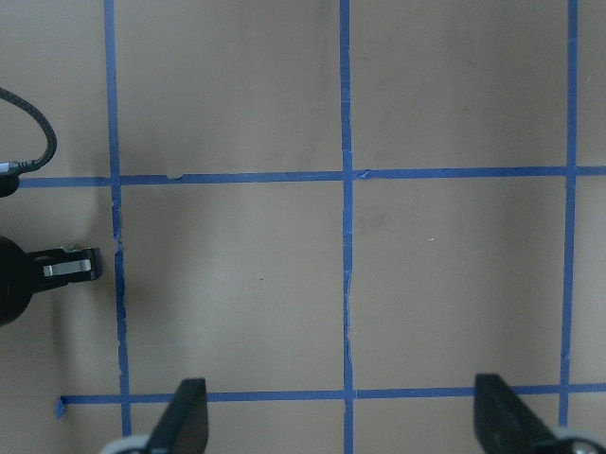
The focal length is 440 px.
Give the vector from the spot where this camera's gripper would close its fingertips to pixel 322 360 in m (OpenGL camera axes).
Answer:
(0.007, -0.087, -0.319)

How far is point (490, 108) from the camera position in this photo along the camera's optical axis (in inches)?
17.96

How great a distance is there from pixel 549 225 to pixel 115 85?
0.478 m

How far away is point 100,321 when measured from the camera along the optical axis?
473 millimetres

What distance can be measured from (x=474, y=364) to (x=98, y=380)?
411mm

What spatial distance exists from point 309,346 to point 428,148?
0.807 ft

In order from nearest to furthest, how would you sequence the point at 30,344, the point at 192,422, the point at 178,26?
the point at 192,422 < the point at 178,26 < the point at 30,344

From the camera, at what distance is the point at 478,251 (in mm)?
470

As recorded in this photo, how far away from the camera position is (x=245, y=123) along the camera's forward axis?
45.5 centimetres

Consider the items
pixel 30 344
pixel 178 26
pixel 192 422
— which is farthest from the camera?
pixel 30 344

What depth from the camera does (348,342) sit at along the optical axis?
478mm

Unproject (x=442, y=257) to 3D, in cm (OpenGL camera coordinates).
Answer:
(14.7, -3.1, -47.0)

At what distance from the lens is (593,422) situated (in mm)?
488

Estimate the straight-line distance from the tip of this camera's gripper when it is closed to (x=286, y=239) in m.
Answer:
0.311

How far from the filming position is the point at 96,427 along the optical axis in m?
0.484

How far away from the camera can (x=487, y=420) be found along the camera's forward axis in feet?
0.444

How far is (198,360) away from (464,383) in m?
0.292

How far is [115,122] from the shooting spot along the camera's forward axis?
0.454 metres

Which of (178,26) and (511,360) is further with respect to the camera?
(511,360)

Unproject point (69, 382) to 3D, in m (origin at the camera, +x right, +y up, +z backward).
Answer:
(-0.256, -0.169, -0.479)

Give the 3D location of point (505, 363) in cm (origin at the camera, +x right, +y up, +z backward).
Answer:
(22.0, -14.9, -48.1)

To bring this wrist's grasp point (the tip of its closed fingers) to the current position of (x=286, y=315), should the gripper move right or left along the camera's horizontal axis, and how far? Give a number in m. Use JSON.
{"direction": "left", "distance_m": 0.032}

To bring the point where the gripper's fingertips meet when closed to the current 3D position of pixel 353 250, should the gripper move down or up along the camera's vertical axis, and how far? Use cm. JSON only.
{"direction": "up", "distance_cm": 3.4}

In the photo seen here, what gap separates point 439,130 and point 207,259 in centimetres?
27.8

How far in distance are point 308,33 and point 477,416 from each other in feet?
1.326
